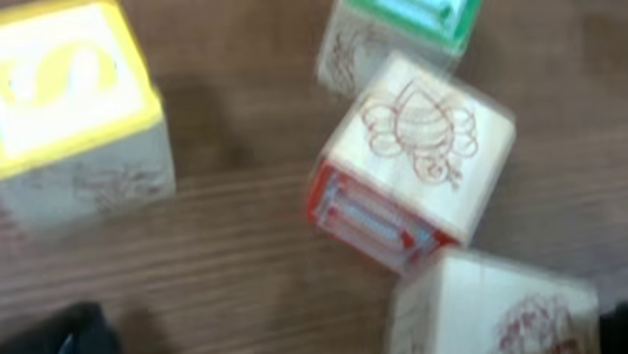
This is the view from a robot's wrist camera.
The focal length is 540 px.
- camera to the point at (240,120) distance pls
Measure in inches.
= 5.3
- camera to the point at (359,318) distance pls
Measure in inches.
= 4.7
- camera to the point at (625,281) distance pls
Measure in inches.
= 5.2
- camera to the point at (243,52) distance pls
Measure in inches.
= 5.7
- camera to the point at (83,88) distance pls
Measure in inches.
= 3.9
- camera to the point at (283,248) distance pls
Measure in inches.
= 4.9
